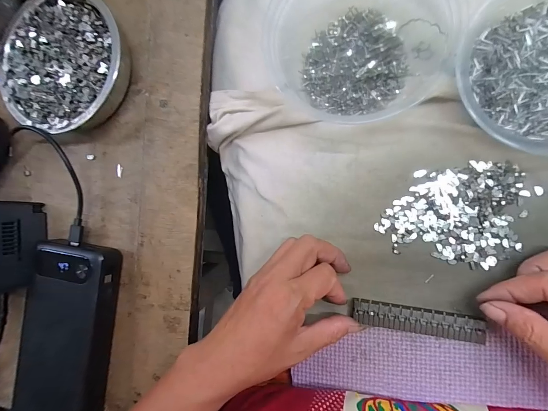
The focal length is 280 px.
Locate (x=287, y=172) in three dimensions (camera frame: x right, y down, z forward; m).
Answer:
(0.012, -0.029, 0.250)

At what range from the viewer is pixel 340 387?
236 mm

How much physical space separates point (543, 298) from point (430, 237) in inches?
2.94

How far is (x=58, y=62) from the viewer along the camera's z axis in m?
0.24

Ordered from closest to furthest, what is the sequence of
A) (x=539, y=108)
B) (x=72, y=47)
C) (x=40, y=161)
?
(x=539, y=108)
(x=72, y=47)
(x=40, y=161)

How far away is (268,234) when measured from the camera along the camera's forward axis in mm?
256

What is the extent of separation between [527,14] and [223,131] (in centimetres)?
24.1

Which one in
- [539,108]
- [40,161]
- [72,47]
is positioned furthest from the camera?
[40,161]

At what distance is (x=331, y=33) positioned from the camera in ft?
0.81

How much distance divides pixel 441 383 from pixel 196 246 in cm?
22.9

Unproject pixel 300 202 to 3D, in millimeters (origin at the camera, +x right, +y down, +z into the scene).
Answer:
(23, -2, 245)

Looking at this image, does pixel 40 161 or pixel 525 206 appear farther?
pixel 40 161

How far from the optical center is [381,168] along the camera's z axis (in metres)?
0.23

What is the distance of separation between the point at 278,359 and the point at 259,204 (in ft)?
0.42

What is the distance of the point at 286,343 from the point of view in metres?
0.19

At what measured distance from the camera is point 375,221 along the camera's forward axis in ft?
0.76

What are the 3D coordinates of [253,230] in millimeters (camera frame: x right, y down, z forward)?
(-19, 24, 262)

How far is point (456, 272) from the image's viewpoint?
0.715 ft

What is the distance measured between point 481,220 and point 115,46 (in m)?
0.32

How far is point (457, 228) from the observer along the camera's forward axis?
218mm

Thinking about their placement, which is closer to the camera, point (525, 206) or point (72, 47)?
point (525, 206)

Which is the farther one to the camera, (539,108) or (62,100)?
(62,100)

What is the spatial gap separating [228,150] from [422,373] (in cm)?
25.8
